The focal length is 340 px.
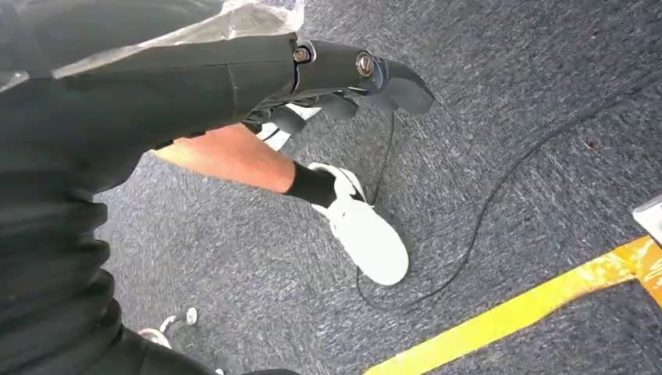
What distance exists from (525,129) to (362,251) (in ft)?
1.181

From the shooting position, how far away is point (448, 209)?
0.620m

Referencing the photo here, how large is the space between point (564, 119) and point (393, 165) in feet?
0.993

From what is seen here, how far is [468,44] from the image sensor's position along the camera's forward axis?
26.95 inches

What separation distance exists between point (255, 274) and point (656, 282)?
76.3cm

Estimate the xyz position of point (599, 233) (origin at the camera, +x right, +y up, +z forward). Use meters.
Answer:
(0.392, -0.064, 0.488)

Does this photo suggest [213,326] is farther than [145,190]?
No

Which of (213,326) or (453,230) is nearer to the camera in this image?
(453,230)

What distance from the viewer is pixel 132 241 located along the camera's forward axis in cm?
129.3

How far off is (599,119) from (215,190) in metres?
0.951

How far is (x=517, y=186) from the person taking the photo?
56.5cm

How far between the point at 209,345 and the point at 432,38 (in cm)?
95.0

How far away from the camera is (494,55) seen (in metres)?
0.648

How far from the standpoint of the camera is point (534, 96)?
587 mm

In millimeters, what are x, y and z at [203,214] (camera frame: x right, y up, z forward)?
(-399, -77, 1069)

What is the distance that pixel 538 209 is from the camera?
0.539 m

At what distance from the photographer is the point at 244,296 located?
88.0 cm

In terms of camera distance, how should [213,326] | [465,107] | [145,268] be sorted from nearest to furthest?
[465,107] < [213,326] < [145,268]

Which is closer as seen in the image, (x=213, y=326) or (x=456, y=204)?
(x=456, y=204)

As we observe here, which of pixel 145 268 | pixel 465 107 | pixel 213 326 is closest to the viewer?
pixel 465 107

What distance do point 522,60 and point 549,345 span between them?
0.482 meters

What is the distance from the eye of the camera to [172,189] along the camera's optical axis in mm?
1214

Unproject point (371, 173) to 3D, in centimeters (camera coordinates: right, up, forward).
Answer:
(8.9, 3.5, 73.4)
